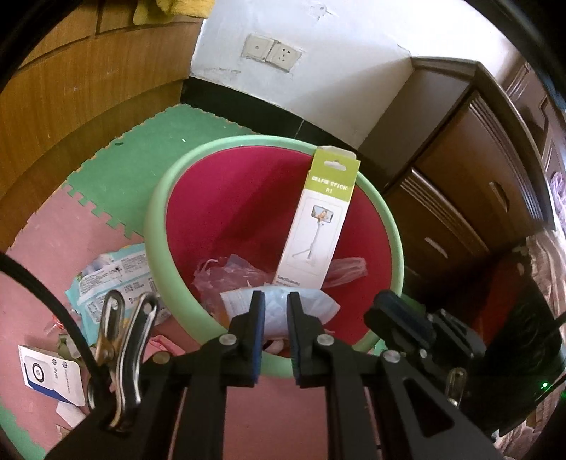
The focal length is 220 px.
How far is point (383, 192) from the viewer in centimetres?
35.0

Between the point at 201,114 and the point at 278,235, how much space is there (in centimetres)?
60.2

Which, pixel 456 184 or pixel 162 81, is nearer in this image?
pixel 456 184

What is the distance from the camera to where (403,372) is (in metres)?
0.057

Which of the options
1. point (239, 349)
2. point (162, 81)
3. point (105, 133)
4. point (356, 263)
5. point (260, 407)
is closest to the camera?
point (239, 349)

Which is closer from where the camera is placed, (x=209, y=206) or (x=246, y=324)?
(x=246, y=324)

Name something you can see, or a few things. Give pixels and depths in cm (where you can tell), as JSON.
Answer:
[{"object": "white-and-blue box", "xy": [50, 379]}, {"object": "selfie stick box", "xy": [318, 219], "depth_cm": 21.7}, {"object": "pale blue packet", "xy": [318, 308], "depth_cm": 19.7}]

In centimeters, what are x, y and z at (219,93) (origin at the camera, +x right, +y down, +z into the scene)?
(-19.0, -51.9, 61.4)

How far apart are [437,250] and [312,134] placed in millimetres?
515

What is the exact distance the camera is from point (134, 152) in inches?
18.26

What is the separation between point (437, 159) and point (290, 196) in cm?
25.0

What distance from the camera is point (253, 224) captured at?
0.338 m

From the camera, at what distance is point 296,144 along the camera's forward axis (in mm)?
239

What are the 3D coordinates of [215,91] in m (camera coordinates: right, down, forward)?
(-0.207, -0.529, 0.613)

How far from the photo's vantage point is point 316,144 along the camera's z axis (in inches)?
26.38

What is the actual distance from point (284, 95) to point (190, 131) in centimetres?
31.5

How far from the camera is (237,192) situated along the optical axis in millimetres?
277

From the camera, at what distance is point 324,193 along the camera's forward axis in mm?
215
